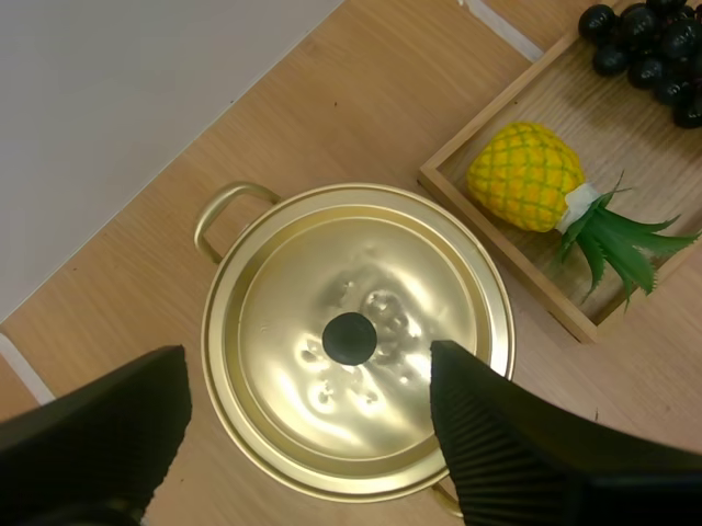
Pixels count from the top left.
The estimated depth of the point at (196, 406) from the camera is thirty-one centimetres.
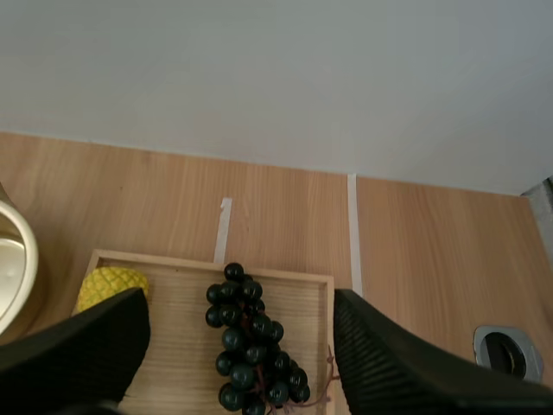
The estimated depth of the grapes near (253, 353) from the camera is thirty centimetres.
